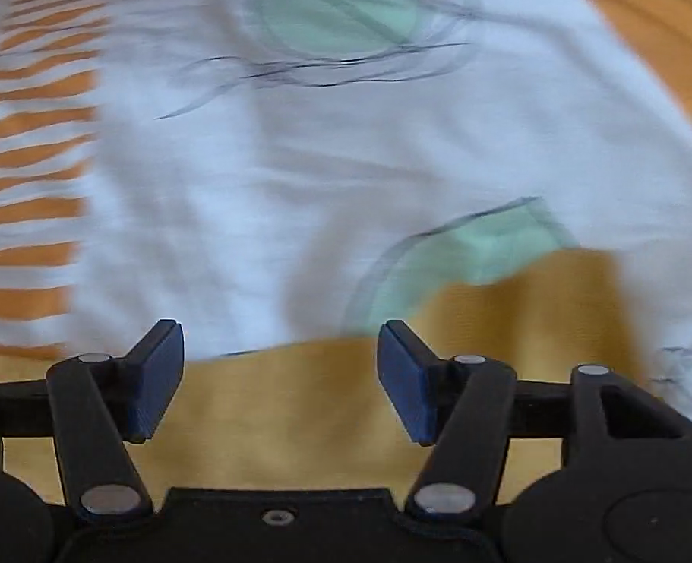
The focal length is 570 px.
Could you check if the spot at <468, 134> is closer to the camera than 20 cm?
No.
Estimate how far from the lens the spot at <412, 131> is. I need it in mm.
269 mm.
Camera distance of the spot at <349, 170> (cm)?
25.4 cm.
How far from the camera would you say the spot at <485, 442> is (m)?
0.074 m.
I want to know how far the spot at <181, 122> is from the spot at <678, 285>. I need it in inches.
9.8 in.
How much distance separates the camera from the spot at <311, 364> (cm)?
19.5 cm.
